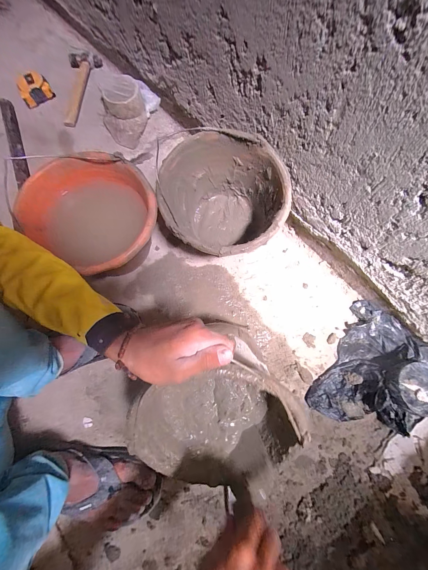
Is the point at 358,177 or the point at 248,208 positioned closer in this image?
the point at 358,177

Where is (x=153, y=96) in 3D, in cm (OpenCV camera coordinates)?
(-16.7, -52.2, 63.8)

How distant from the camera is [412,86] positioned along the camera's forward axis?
24.5 cm

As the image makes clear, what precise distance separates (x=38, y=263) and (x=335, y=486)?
0.615 m

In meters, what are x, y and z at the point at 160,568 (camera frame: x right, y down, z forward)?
(-0.095, 0.499, 0.405)

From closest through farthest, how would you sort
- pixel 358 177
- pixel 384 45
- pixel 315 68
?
pixel 384 45, pixel 315 68, pixel 358 177

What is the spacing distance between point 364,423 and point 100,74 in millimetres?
1169

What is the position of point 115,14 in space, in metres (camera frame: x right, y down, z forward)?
(-0.260, -0.712, 0.605)

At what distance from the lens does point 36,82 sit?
680 millimetres

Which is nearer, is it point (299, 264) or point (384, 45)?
point (384, 45)

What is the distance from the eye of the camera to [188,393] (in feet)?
1.289

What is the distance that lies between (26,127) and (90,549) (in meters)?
1.050

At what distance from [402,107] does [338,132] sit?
83 mm

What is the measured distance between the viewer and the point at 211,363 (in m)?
0.241

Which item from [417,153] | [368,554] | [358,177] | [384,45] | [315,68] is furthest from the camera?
[368,554]

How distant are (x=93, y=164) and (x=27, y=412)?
51.5 cm

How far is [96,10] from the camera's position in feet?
2.200

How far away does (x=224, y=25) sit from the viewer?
0.376 m

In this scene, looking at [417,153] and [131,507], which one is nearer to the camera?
[417,153]

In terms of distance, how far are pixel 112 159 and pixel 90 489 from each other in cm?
58.7

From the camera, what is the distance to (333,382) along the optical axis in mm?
484

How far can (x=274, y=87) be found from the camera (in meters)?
0.372

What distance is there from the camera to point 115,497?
1.337 feet
